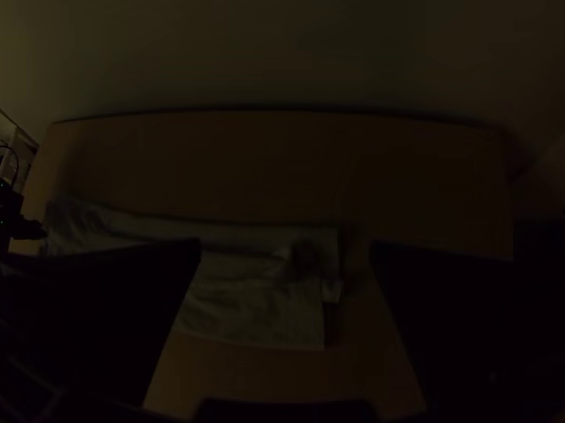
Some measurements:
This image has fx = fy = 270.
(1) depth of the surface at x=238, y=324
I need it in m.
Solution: 0.355 meters
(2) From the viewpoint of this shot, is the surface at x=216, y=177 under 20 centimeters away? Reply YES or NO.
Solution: NO
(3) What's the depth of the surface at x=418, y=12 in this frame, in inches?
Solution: 9.0 inches
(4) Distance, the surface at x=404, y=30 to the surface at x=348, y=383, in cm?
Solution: 47.7 centimeters
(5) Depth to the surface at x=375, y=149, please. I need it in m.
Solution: 0.398 meters
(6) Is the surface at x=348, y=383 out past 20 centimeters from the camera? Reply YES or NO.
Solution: YES
